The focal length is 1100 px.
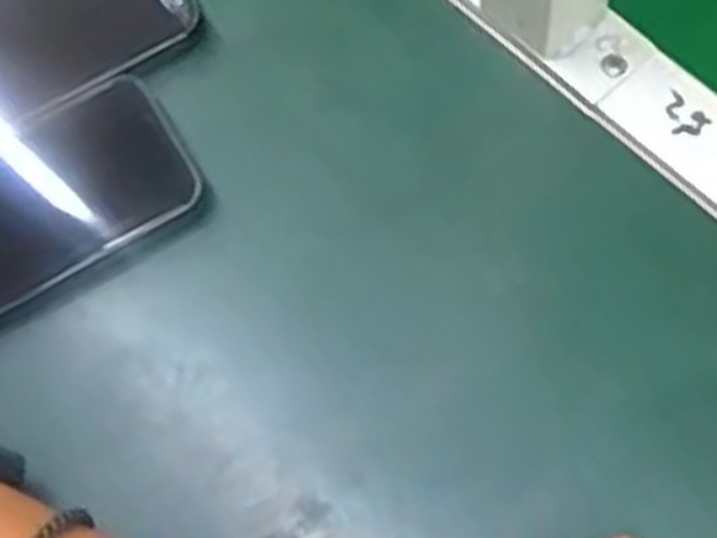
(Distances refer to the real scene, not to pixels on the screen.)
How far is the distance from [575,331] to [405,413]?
0.235 ft

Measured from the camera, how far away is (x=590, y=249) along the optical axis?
428mm

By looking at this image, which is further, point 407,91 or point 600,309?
point 407,91

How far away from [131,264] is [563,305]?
176mm

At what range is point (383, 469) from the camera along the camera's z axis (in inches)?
16.30

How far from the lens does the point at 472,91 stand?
1.518 ft

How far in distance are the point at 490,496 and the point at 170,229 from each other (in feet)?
0.545

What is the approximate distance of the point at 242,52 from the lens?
0.487 m

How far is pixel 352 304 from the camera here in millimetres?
434

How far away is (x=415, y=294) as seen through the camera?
0.433 metres

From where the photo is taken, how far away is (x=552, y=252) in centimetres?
43.1

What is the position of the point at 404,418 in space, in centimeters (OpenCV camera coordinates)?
(1.7, 5.6, 41.9)

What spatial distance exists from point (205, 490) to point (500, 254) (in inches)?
5.68

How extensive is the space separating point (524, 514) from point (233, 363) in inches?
4.84

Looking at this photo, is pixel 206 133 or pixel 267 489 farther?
pixel 206 133

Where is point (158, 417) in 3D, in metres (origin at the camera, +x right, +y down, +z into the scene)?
(-0.076, 0.056, 0.419)

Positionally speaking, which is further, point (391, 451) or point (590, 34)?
point (590, 34)

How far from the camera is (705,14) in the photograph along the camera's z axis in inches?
20.57

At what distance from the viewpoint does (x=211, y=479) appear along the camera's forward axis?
0.413m

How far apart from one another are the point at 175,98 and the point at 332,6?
0.082 metres

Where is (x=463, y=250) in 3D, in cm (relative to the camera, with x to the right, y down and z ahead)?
(4.2, -0.7, 43.7)
